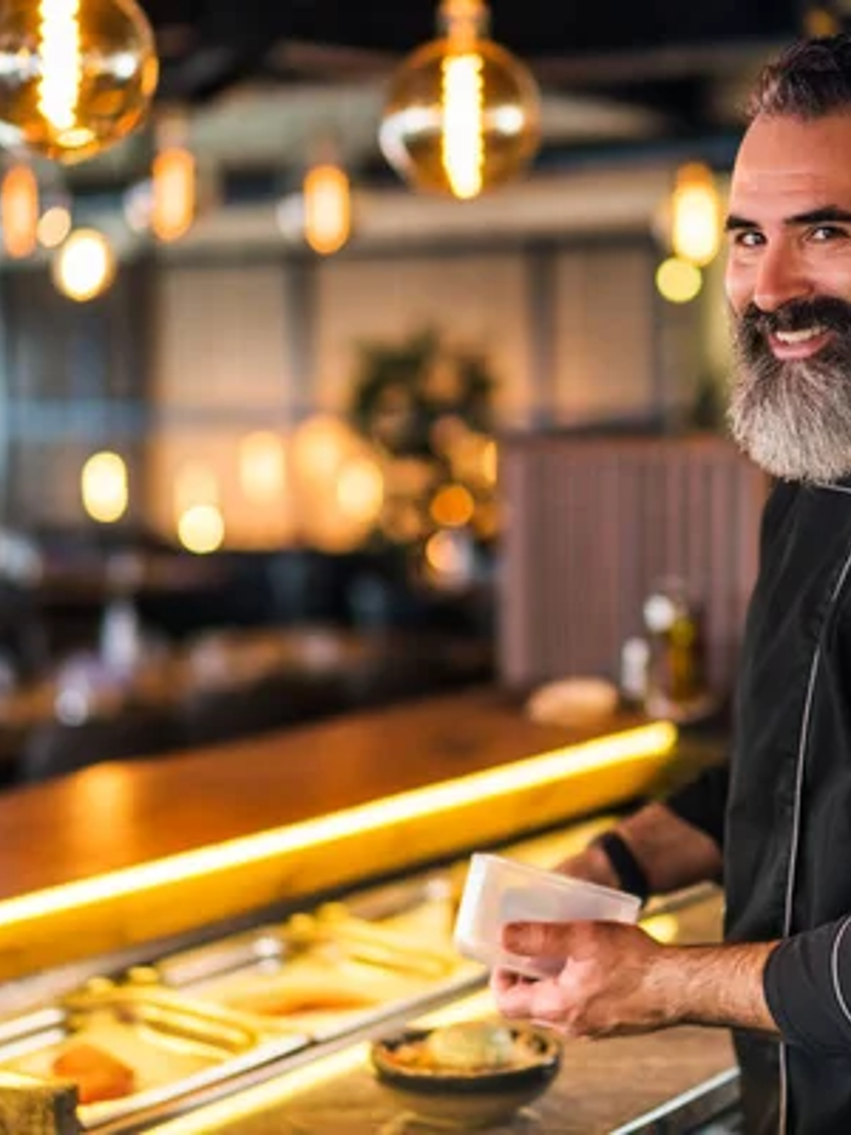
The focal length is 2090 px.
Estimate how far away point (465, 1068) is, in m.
2.453
